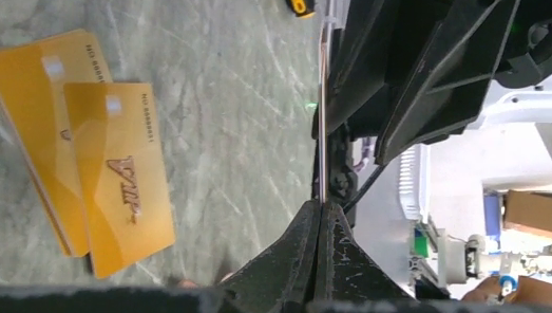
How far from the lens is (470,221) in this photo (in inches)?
95.72

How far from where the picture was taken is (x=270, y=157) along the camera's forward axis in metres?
0.376

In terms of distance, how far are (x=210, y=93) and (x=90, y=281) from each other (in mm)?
140

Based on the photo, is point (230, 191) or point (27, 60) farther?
point (230, 191)

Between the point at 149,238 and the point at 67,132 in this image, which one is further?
the point at 149,238

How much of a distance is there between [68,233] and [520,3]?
296 mm

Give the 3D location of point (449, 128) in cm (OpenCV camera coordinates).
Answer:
(8.3, -1.3, 21.0)

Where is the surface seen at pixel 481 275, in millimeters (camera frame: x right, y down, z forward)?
(545, 316, 1141)

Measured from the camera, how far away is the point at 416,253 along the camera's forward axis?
3.074ft

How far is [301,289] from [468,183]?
8.436 feet

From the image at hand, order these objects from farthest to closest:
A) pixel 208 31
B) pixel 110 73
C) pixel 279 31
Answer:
pixel 279 31 > pixel 208 31 > pixel 110 73

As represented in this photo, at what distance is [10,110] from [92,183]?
4.5 cm

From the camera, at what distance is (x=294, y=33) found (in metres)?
0.439

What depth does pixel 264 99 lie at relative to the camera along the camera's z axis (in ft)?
1.223

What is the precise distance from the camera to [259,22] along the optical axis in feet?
1.230

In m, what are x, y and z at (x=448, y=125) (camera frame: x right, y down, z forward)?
(0.083, -0.015, 0.210)

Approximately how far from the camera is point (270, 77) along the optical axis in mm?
386

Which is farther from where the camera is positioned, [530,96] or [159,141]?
[530,96]

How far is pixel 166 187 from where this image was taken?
10.01 inches

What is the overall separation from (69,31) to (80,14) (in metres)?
0.011

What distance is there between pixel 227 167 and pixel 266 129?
6.7 centimetres

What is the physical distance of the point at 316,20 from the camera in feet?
1.617

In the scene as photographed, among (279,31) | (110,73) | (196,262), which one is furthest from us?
(279,31)
